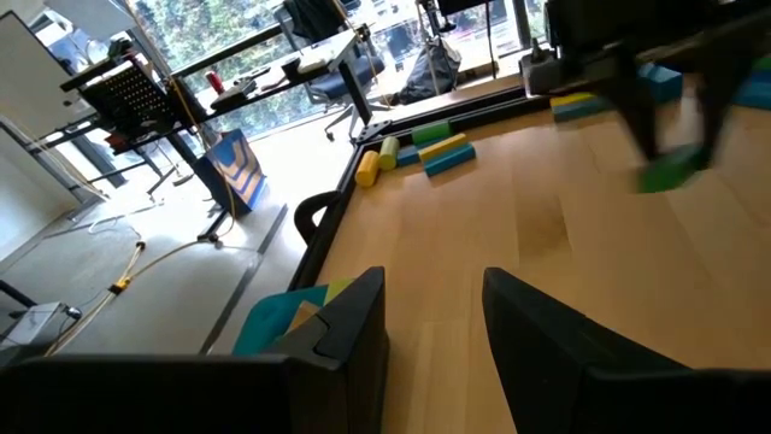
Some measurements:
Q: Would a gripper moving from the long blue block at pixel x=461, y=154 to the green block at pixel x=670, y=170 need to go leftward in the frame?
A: No
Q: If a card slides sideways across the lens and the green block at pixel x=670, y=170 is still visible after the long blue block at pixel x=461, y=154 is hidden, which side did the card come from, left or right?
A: Left
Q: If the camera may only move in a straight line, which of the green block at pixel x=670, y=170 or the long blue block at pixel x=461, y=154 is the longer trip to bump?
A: The long blue block
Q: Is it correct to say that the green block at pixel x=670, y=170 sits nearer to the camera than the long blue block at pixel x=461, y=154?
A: Yes
